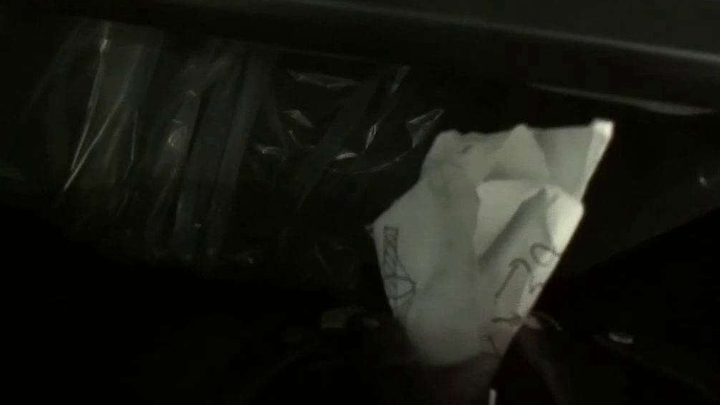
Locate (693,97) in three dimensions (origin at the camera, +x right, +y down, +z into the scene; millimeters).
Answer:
(84, -26, 142)

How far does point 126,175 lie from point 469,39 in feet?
1.25

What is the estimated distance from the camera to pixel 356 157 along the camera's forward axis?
0.52 meters

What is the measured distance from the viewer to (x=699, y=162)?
219mm

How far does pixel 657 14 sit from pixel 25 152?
34.8cm

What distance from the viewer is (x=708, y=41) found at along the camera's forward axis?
0.13 m

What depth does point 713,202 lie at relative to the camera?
23.0 centimetres

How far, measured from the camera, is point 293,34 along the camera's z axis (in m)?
0.14

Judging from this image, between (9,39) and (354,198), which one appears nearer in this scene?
(9,39)

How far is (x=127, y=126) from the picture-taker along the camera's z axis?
41.6 centimetres

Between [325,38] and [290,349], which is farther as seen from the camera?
[325,38]

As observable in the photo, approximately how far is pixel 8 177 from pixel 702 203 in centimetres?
38.3

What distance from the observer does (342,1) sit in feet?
0.42

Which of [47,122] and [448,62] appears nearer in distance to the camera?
[448,62]

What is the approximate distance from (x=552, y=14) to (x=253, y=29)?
0.240 feet

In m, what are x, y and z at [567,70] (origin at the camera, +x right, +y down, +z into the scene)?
(0.051, -0.033, 0.137)

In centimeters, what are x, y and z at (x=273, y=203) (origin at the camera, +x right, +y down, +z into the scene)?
(-8.3, 0.1, 50.1)

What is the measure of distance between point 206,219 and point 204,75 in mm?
138

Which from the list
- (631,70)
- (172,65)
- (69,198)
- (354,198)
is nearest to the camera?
(631,70)

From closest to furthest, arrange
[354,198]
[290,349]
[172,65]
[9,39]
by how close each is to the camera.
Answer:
[290,349] < [9,39] < [172,65] < [354,198]

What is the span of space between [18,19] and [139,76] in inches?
4.59

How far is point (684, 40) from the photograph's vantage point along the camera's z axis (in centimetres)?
13.3

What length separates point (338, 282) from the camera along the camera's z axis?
0.49m
